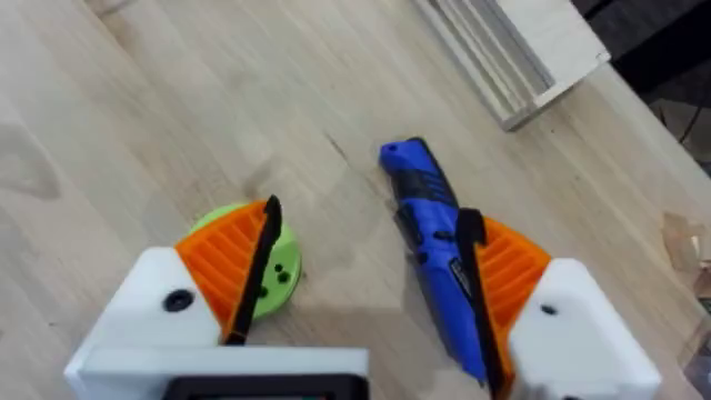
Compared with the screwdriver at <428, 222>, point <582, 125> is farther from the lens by 98 millimetres.
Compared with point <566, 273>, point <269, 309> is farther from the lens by 141 millimetres.
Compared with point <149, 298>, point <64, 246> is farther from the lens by 158 millimetres.
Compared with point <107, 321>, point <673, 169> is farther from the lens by 309 millimetres.
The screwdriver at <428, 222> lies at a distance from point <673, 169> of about 312 millimetres.
